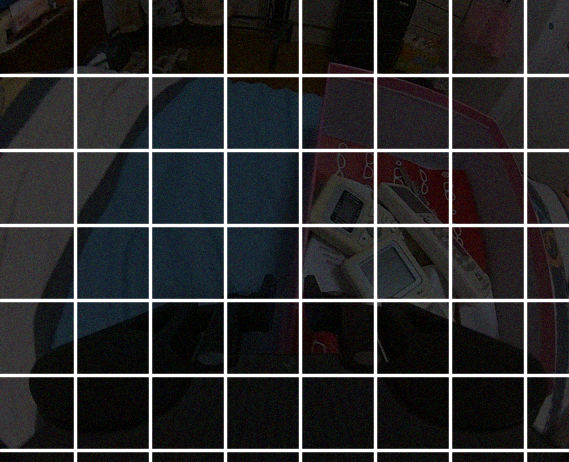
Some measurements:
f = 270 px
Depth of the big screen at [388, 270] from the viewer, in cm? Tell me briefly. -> Looks like 18.5 centimetres.
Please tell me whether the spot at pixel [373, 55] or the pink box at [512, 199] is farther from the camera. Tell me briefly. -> The spot at pixel [373, 55].
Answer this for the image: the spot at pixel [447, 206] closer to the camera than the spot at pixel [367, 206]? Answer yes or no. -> No.
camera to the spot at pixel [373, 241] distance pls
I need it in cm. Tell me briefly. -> 20.8 centimetres or so.
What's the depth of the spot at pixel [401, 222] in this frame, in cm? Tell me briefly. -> About 22.2 centimetres from the camera.
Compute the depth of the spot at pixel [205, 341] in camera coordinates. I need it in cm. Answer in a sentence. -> Its depth is about 6.7 centimetres.
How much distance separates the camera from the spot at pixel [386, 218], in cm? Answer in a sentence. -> I'd say 22.4 centimetres.
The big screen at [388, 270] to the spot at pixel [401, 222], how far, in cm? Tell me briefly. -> Straight line: 5.7 centimetres.
